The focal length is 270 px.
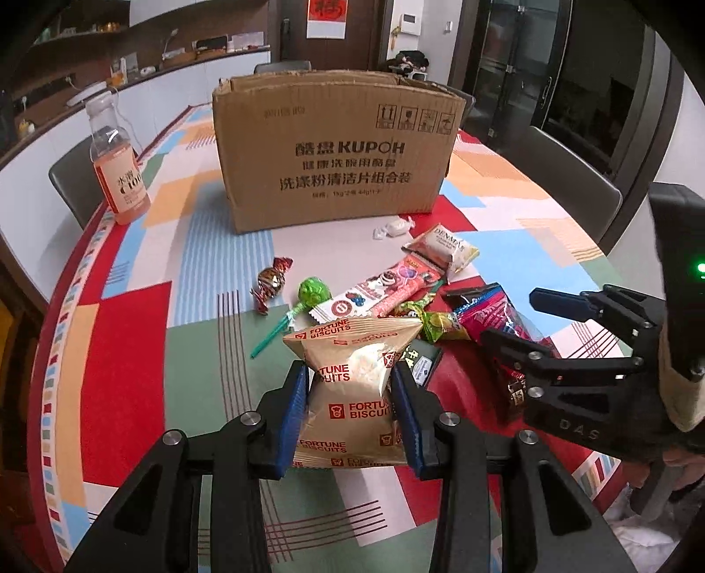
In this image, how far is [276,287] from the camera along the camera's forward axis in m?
0.211

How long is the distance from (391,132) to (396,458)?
0.809 feet

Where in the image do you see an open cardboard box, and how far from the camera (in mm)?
(335,154), 219 mm

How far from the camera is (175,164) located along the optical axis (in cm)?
38.9

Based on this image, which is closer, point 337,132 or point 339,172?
point 337,132

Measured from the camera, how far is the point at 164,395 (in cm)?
15.8

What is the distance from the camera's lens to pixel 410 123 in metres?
0.206

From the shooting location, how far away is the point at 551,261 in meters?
0.290

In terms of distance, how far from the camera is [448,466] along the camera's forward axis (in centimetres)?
5.9

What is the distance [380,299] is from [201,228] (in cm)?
22.1

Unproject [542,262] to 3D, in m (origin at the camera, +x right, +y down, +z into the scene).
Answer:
(0.251, -0.049, 0.285)

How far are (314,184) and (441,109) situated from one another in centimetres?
14.5

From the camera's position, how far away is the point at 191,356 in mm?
181

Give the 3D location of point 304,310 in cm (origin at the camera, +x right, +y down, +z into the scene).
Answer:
(-3.5, 0.8, 21.5)

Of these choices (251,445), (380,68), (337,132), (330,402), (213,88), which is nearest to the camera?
(251,445)

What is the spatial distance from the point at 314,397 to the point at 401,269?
0.528ft

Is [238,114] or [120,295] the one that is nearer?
[238,114]

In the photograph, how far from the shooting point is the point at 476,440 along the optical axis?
0.206ft
